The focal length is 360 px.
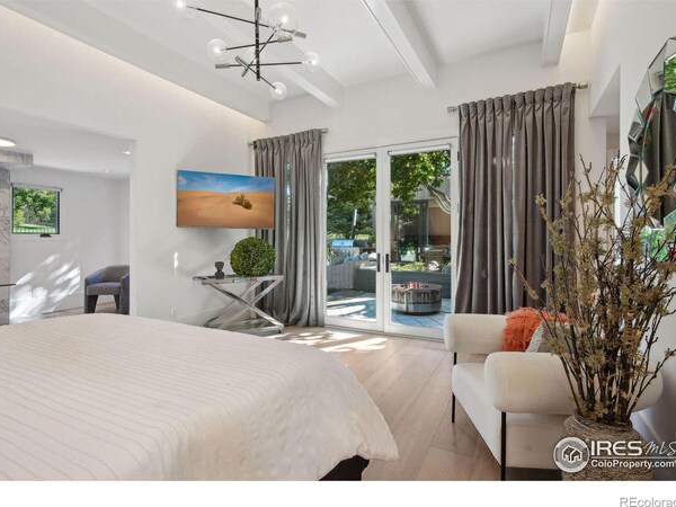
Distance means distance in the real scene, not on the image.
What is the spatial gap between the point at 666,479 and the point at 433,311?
2.78 meters

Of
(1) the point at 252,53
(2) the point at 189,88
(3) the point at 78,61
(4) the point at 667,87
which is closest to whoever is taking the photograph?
(4) the point at 667,87

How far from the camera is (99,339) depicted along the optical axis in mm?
1509

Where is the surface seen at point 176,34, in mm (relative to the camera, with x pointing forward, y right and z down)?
(3359, -1509, -2043)

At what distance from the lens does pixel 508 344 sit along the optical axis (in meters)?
2.12

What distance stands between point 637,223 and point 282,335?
3577 millimetres

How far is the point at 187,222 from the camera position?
157 inches

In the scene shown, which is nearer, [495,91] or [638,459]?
[638,459]

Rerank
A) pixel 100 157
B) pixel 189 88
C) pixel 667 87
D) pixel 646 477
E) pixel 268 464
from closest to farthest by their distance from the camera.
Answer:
pixel 268 464 → pixel 646 477 → pixel 667 87 → pixel 189 88 → pixel 100 157

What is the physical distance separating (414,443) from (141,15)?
3828 mm

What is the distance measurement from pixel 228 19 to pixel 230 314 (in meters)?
3.30

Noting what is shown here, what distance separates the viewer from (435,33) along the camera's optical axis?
3.32 meters

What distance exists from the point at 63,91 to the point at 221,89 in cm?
162

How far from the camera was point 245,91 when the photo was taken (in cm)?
451

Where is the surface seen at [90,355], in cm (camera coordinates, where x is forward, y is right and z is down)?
(130, -90, 37)

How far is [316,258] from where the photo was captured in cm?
457

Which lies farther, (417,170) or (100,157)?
(100,157)

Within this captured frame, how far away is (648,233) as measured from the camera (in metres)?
1.69

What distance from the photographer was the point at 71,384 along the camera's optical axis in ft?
3.38

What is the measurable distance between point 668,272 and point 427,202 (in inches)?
122

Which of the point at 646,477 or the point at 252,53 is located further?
the point at 252,53

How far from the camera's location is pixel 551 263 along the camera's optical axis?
10.8 feet

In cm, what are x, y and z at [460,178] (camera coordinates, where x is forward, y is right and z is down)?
(378, 126, -77)
